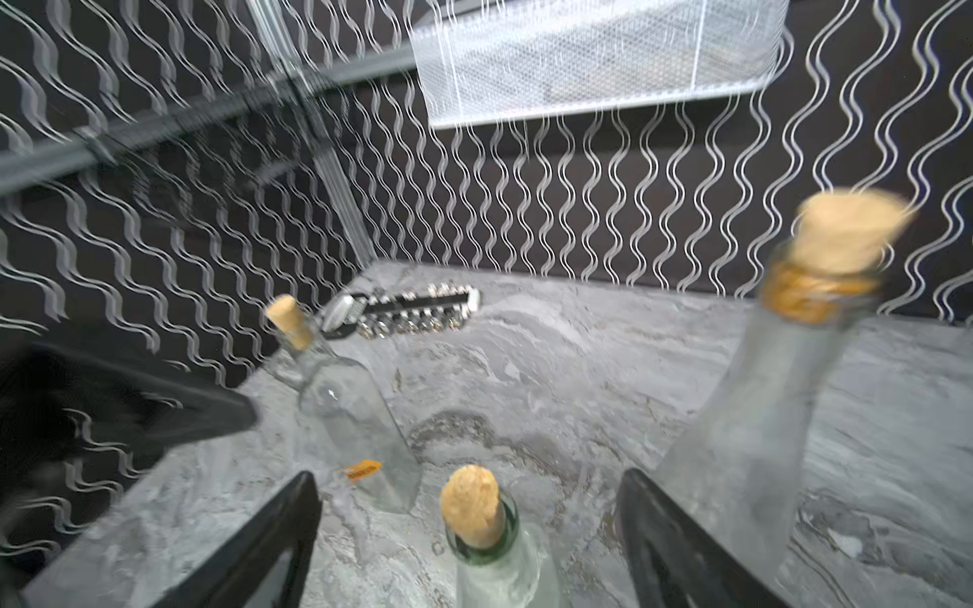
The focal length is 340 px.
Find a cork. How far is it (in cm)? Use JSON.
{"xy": [849, 222], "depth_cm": 10.0}
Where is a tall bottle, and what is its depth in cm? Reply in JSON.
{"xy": [727, 471], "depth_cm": 17.0}
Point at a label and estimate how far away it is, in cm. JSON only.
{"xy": [366, 467], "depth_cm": 33.3}
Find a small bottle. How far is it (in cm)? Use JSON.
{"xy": [352, 435], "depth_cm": 30.9}
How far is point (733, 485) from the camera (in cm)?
17.0
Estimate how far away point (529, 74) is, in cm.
40.8
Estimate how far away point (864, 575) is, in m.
0.286
